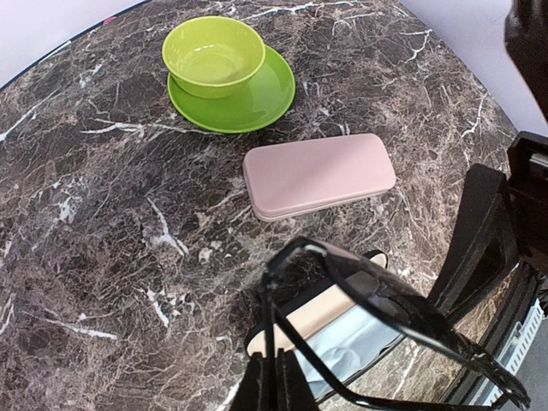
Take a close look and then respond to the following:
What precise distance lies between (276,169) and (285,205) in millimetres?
37

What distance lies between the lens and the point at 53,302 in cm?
23.6

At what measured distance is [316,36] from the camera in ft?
1.285

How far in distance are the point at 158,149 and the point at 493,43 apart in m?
0.634

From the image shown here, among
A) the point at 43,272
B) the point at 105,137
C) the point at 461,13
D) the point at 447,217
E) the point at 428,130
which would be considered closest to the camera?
the point at 43,272

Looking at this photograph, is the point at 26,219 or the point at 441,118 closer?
the point at 26,219

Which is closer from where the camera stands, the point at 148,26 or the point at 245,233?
the point at 245,233

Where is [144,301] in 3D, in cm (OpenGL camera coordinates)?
(-11.8, -9.2, -25.6)

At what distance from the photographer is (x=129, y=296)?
10.03 inches

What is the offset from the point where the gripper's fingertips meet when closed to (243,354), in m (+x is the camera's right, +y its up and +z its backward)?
(-0.025, -0.089, -0.166)

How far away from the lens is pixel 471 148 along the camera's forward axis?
1.279 feet

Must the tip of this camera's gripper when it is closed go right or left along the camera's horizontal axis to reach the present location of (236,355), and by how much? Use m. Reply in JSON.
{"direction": "left", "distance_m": 0.031}

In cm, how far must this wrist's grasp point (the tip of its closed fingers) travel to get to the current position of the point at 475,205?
9.9

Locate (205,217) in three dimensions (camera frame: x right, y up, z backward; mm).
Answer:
(-62, -11, -290)

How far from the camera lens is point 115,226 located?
270 mm

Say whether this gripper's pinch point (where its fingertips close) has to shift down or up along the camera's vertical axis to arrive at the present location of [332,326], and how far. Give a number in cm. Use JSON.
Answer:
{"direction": "down", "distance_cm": 6.2}

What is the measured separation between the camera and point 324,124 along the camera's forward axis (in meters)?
0.345

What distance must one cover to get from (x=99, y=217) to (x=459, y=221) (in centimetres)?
30.1

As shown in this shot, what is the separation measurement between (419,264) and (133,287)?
31.9cm

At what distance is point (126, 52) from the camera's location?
1.081 ft

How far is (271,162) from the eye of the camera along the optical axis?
0.285m

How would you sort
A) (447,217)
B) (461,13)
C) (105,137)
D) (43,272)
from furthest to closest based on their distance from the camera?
(461,13) > (447,217) > (105,137) > (43,272)

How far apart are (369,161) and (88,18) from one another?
460 millimetres

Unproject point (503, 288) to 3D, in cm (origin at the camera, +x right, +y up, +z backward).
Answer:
(35.8, -12.4, -33.1)

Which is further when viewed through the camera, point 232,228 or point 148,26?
point 148,26

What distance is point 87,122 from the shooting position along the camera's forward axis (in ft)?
0.965

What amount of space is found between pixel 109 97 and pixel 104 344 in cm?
28.0
